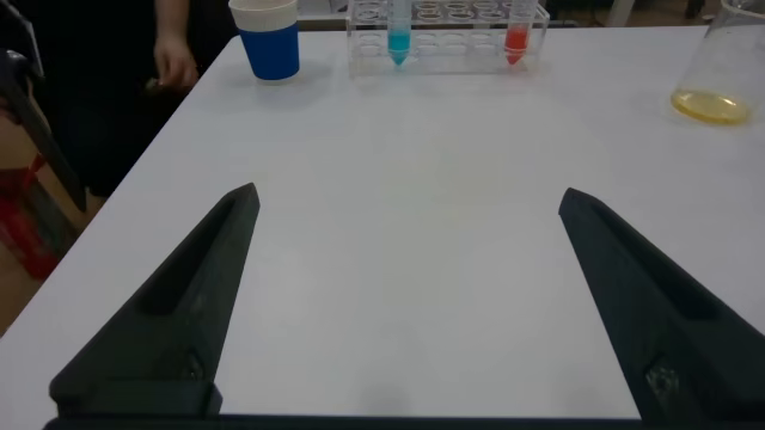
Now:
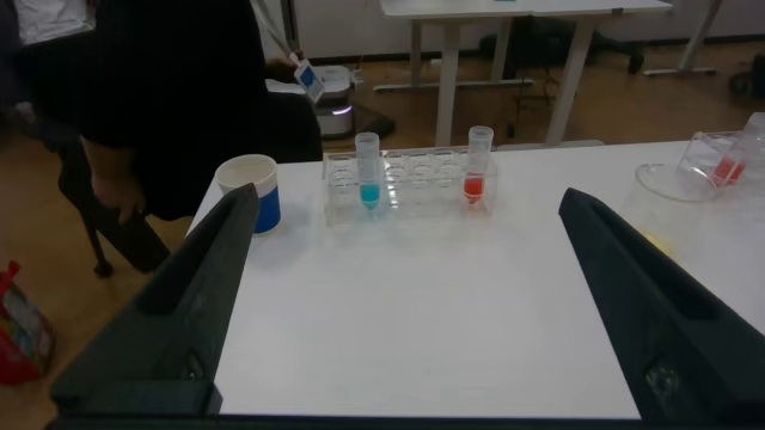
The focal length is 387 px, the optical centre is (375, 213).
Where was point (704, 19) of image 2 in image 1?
out of view
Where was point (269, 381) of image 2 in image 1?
[280, 195]
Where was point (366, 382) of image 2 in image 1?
[387, 201]
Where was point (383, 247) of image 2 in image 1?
[410, 96]
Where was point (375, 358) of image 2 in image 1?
[399, 182]
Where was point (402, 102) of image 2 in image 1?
hidden
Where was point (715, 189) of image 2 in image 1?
out of view
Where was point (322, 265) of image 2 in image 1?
[343, 107]
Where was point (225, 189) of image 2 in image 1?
[239, 14]
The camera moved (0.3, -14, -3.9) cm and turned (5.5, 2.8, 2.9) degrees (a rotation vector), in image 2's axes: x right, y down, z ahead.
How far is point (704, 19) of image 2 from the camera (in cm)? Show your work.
Match in image 1: out of view, so can't triangulate
Estimated depth ≈ 268.7 cm
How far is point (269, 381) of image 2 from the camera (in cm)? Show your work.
Match in image 1: (280, 195)
Lens distortion: small
Without the rotation = (280, 195) rotated by (-5.5, -2.8, -2.9) degrees = (260, 238)
Shift in y = 238 - 381 = -143 px
Pixels from centre = 238 - 213 = 25 px
Depth = (focal length · move down - pixels from centre · move ahead) / shift = (387 · (-14) - 25 · (-3.9)) / (-143) = (-5418 - (-97.5)) / (-143) = -5320.5 / (-143) = 37.2 cm
